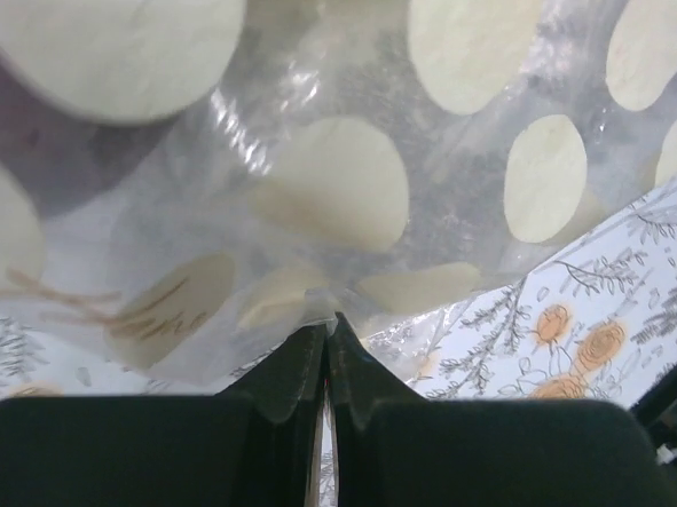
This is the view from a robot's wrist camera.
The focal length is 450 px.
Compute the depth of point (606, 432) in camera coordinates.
32 mm.

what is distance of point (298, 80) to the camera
140 mm.

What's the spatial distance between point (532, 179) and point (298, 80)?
99 mm.

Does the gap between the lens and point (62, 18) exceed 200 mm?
No.

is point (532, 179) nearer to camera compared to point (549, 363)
Yes.

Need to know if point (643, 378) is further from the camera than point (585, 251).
Yes.

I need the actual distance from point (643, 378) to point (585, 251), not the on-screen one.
107 mm.

